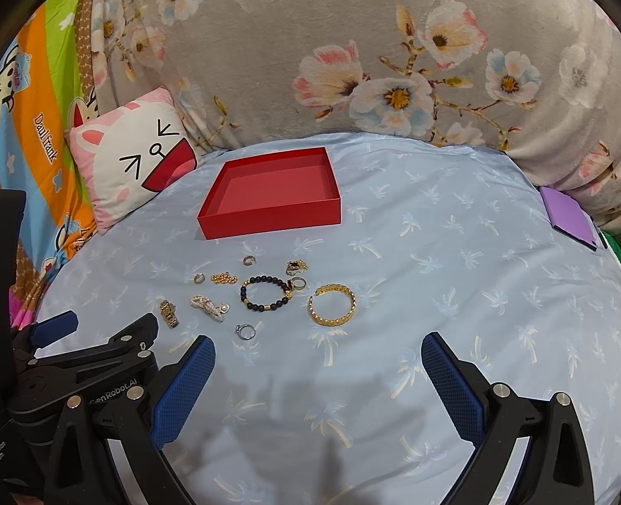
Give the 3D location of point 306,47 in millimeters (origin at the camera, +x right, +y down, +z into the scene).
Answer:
(-13, -484, 459)

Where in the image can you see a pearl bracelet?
[207,306]

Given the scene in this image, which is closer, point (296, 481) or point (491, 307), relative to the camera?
point (296, 481)

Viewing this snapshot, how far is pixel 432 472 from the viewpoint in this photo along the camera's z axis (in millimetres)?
146

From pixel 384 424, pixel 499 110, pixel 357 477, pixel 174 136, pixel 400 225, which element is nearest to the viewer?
pixel 357 477

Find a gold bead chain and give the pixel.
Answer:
(224, 278)

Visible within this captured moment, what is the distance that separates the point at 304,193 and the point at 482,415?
19.26 inches

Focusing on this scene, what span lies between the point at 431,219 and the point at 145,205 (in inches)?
26.91

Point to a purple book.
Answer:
(570,216)

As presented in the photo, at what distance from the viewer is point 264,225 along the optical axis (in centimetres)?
41.9

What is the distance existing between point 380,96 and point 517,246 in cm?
46.7

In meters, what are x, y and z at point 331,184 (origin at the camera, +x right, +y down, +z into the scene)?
(0.041, -0.134, 0.487)

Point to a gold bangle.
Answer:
[332,305]

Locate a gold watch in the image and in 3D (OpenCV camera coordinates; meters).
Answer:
[169, 313], at (-0.193, 0.081, 0.305)

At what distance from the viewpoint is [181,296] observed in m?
0.34

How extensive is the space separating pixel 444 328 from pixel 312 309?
6.35 inches

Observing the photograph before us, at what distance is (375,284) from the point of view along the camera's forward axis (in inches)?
12.70

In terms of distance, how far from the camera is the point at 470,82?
1.405 ft

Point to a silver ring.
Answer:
(245, 332)

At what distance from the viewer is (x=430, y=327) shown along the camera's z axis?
10.42 inches

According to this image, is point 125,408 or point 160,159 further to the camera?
point 160,159

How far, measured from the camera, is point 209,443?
7.40 inches

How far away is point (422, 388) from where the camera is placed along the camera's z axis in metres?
0.21
